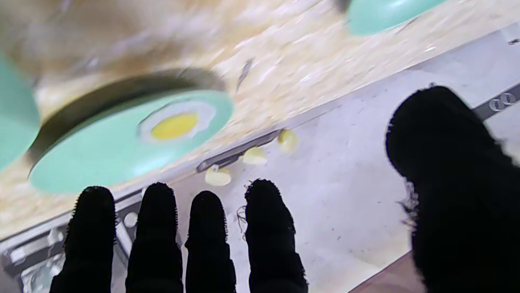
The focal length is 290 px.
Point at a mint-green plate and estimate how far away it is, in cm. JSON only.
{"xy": [102, 155], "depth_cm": 25.7}
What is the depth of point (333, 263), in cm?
51.3
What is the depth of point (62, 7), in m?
0.12
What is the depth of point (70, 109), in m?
0.19
